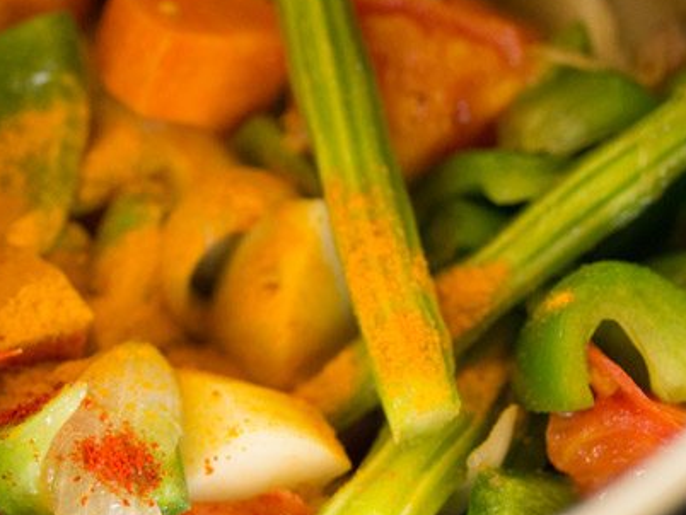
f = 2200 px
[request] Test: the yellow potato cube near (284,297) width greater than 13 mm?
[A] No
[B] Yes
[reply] B
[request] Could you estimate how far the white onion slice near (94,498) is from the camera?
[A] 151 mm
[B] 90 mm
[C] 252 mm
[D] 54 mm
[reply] C
